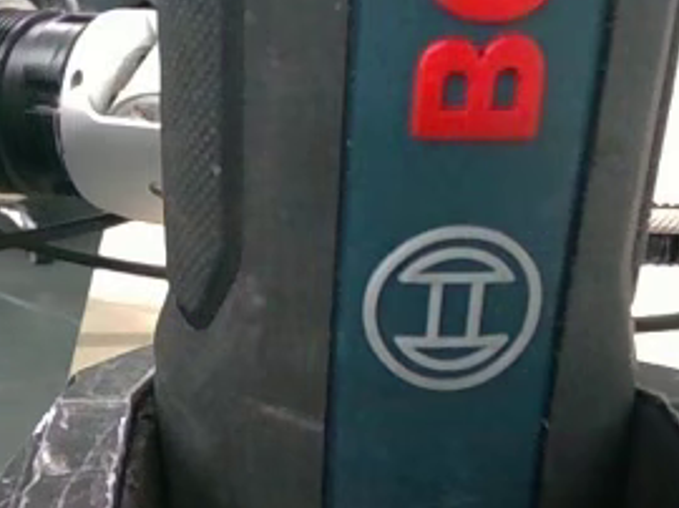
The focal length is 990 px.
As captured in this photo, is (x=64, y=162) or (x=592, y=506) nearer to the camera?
(x=592, y=506)

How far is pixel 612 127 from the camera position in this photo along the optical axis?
62 millimetres

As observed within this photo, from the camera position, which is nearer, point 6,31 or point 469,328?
point 469,328

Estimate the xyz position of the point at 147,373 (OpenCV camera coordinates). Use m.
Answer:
(-0.016, 0.010, 0.082)

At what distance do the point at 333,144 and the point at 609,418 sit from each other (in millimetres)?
31

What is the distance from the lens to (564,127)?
61 mm

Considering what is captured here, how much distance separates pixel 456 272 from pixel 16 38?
25.1cm

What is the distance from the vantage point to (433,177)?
61 mm

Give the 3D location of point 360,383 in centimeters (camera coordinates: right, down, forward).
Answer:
(0.2, 0.9, 6.5)

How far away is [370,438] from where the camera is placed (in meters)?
0.067

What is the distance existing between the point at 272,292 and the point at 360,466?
0.045ft

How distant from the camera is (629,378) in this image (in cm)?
7.5

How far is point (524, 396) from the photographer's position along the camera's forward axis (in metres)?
0.068

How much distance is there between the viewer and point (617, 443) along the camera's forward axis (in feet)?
0.251

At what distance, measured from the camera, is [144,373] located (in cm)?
8.2

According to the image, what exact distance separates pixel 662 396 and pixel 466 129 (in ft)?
0.104

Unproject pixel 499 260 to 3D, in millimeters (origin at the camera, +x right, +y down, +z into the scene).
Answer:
(10, 0, 63)

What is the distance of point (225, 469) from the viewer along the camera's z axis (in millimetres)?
70

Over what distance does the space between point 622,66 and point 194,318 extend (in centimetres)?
3.3
